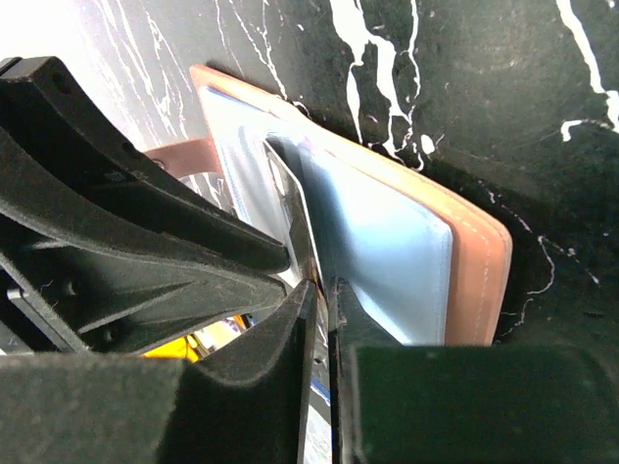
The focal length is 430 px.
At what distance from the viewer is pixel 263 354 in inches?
3.11

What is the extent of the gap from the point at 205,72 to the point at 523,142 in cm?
14.1

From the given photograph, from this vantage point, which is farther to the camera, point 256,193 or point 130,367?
point 256,193

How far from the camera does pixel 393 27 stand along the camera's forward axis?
0.307 feet

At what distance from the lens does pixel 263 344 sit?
8.7 cm

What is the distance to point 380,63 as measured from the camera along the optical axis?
0.102m

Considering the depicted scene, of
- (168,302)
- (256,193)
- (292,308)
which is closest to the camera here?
(292,308)

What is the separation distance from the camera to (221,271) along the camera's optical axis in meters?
0.163

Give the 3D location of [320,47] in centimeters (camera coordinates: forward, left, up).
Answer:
(11.7, -0.3, 5.1)

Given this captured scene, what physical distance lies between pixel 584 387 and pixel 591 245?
61 mm

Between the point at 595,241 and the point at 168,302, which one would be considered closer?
the point at 595,241

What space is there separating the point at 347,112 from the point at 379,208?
30 mm

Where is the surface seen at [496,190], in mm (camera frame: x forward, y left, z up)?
(92, -42, 9)

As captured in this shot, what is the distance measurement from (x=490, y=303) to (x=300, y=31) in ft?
0.296

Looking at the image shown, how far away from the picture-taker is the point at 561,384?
0.030 metres

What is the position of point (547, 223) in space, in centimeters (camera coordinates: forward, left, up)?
(8.5, -5.0, 0.2)

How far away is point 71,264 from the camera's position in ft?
0.500

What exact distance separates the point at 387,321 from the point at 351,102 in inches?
2.81

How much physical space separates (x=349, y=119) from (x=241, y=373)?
0.081m

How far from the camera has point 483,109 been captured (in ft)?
0.276

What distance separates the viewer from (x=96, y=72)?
1.260 feet

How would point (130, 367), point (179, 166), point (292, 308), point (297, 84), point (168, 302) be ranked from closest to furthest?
1. point (130, 367)
2. point (292, 308)
3. point (297, 84)
4. point (168, 302)
5. point (179, 166)

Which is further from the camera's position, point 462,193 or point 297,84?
point 297,84
